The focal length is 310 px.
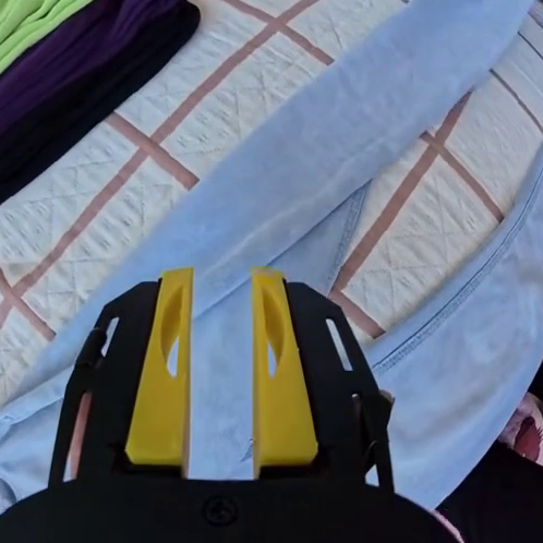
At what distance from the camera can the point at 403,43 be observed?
0.269 metres

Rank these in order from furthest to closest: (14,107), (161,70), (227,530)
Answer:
(161,70) > (14,107) > (227,530)

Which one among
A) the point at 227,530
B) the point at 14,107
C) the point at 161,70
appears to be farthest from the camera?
the point at 161,70

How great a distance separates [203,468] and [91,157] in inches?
11.36

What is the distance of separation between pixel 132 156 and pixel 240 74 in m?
0.122

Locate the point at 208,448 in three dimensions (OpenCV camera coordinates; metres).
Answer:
(-0.048, 0.149, 0.228)

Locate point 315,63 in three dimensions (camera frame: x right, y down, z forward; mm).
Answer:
(49, -193, 252)

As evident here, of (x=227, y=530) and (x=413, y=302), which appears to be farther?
(x=413, y=302)

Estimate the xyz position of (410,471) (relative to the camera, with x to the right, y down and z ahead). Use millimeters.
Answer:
(144, 189, 249)

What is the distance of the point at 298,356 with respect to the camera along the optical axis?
8.7cm

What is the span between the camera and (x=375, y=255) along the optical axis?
0.827ft

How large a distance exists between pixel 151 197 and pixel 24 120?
139mm

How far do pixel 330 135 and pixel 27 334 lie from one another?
31.8 centimetres

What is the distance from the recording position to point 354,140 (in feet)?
0.830

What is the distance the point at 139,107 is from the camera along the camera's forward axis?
9.02 inches

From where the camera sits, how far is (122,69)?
0.707ft

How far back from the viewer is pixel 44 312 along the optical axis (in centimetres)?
21.1

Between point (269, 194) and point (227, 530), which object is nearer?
point (227, 530)

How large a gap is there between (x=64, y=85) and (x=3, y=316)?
0.712 feet

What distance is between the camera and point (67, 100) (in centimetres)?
20.1

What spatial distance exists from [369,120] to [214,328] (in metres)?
0.226

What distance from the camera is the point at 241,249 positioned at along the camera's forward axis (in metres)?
0.235
